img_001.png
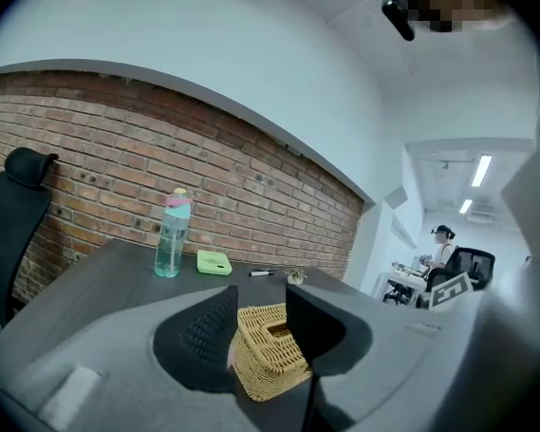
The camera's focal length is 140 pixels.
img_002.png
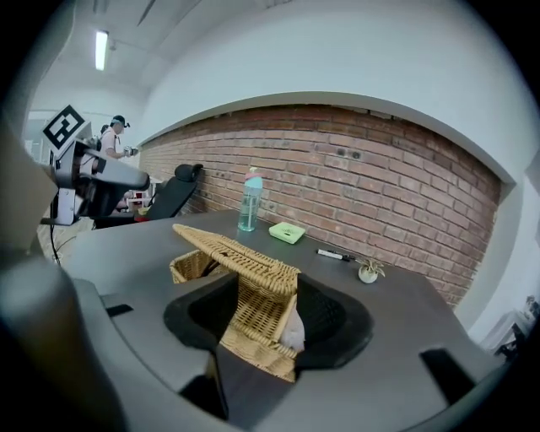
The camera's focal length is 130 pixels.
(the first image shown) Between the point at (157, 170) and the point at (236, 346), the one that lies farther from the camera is the point at (157, 170).
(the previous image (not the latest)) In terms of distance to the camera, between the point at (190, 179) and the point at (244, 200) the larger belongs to the point at (244, 200).
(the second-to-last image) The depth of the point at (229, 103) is forty-nine centimetres.
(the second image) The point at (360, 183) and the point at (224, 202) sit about eighty-four centimetres from each other.
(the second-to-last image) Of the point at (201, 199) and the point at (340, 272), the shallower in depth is the point at (201, 199).
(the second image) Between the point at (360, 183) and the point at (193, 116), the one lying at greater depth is the point at (193, 116).
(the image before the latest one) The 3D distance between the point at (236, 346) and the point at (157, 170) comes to sixty-five centimetres.
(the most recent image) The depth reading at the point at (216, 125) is eighty-seven centimetres.
